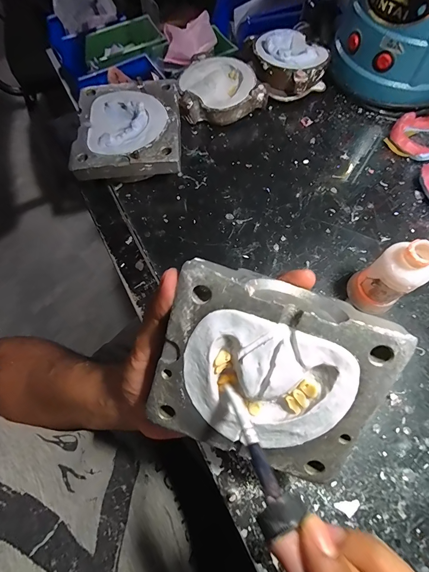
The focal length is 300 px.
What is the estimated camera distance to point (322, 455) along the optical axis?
0.596ft

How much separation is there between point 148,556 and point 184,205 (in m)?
0.33

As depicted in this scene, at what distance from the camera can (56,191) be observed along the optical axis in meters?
1.44

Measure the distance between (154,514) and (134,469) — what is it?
4.3 centimetres

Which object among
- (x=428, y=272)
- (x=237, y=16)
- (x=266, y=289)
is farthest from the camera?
(x=237, y=16)

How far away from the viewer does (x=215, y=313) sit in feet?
0.54

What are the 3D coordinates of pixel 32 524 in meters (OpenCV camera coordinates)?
(-0.107, 0.140, 0.174)

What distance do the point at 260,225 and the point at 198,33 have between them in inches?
19.35

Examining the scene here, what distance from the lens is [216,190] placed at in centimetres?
34.0

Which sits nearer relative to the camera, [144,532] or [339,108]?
[144,532]

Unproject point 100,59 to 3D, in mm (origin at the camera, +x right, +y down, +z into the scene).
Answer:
(-225, -446, 586)

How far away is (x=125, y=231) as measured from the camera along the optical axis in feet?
1.06

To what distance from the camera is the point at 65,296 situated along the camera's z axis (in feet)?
3.75

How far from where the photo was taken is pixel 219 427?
0.19m

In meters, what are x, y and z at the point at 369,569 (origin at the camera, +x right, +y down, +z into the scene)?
(0.065, 0.118, 0.123)

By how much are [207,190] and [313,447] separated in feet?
0.89

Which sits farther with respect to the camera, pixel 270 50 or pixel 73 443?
pixel 270 50

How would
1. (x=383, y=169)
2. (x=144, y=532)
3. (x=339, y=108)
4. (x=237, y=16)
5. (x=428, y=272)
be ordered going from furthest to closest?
(x=237, y=16) > (x=339, y=108) > (x=383, y=169) > (x=144, y=532) > (x=428, y=272)

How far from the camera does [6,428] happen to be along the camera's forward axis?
0.21m

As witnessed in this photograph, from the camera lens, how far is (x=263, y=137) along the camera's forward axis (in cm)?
37.0

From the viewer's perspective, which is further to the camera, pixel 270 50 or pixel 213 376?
pixel 270 50

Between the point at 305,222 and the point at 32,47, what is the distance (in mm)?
1173

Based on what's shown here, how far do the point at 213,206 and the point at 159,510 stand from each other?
312 millimetres
